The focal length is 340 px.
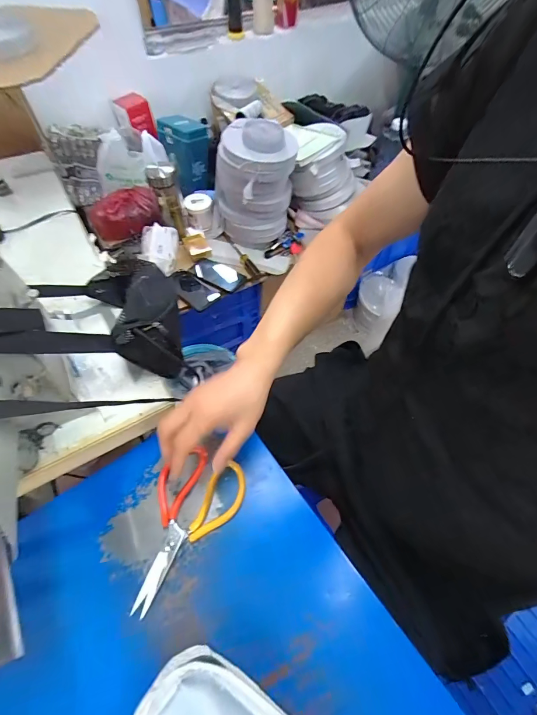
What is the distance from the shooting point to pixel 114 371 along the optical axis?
0.48 metres

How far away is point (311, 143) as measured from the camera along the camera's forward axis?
924 mm

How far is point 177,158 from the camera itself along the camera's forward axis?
0.95 metres

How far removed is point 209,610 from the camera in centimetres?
39.9

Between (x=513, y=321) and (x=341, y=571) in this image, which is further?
(x=341, y=571)

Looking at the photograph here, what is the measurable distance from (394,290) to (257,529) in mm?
1115

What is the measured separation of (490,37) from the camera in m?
0.24

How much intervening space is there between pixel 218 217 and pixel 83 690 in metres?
1.02

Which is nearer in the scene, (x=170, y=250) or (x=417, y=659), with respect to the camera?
(x=417, y=659)

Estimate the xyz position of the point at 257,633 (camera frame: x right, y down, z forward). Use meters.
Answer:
(-0.012, 0.315, 0.391)

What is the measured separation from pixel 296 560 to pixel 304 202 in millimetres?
904

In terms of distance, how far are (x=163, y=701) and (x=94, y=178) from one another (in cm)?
117.1

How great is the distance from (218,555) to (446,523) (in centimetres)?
27.0

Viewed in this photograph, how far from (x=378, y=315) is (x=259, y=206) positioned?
2.173 feet

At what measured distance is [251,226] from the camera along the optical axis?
937 millimetres

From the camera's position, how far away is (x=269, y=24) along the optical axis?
3.792 ft

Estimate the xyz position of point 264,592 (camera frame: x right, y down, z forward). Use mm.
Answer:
(-5, 287, 418)

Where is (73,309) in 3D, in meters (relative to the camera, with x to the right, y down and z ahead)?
(-0.320, -0.078, 0.562)

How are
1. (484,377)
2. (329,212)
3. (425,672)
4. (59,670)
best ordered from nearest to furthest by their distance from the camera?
(484,377), (425,672), (59,670), (329,212)

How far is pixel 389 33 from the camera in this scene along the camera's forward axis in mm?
901

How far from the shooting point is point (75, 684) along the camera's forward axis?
48.1 centimetres

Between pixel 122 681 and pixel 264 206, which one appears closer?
pixel 122 681

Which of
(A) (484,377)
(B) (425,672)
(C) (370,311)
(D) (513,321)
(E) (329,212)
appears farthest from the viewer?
(C) (370,311)
